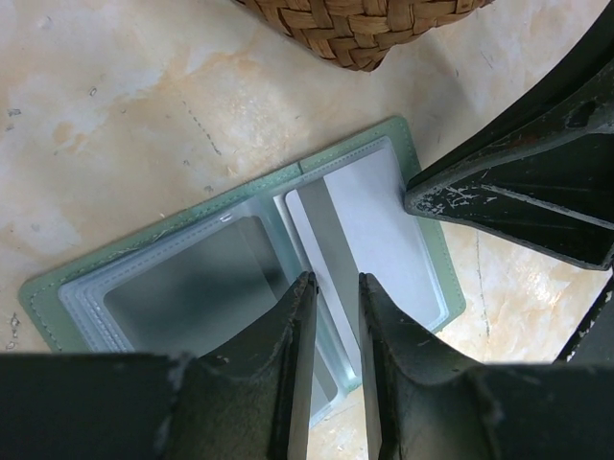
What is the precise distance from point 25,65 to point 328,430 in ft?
0.586

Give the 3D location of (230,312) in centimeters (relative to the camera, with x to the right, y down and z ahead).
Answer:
(-2.8, 3.1, 15.7)

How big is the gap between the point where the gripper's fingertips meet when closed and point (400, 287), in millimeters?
57

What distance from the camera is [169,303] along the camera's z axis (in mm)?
147

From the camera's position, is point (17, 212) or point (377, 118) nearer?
point (17, 212)

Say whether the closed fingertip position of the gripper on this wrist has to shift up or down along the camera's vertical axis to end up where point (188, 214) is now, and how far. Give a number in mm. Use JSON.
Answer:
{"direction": "up", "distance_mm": 25}

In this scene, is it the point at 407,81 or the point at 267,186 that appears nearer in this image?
the point at 267,186

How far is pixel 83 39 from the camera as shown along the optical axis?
0.134m

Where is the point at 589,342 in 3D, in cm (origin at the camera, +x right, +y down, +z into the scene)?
(19.2, 7.7, 26.6)

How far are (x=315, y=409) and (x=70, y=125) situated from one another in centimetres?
14.2

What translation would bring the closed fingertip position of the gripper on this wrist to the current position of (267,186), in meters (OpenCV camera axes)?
(-0.026, -0.036, 0.012)

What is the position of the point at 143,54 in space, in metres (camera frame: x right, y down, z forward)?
(-0.054, -0.059, 0.141)

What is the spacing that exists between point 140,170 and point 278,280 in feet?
0.210

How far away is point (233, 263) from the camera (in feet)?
0.511

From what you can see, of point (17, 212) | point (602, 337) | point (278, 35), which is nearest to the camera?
point (17, 212)

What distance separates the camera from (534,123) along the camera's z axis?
0.130m

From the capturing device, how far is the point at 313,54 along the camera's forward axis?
6.51 inches

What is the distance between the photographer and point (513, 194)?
14.8 centimetres

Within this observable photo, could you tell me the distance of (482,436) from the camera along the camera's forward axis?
38mm

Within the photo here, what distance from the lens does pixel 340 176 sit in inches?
6.77

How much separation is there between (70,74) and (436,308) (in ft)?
0.589

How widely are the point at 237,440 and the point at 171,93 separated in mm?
124

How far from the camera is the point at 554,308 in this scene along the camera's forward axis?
0.248m

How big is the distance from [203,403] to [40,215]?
0.118m

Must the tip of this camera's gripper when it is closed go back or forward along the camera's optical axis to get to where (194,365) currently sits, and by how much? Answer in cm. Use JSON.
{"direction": "back", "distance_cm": 10.9}

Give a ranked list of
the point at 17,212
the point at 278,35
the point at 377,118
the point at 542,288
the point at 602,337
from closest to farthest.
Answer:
the point at 17,212 → the point at 278,35 → the point at 377,118 → the point at 542,288 → the point at 602,337

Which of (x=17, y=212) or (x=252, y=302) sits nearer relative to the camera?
(x=17, y=212)
